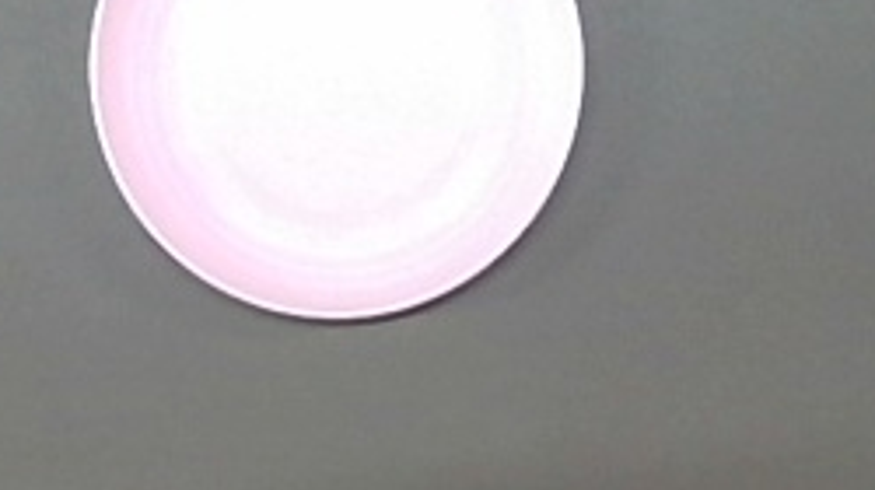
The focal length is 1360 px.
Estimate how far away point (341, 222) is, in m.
0.563
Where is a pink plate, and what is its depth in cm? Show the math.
Position in the image: (334, 36)
Edges: (92, 68), (582, 68)
Apparent size = 582 - 92 = 490 px
Physical size ≈ 19.6 cm
Distance = focal length * physical size / apparent size = 1360 * 19.6 / 490 = 54.4 cm
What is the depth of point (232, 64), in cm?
55.7
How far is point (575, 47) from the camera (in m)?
0.538
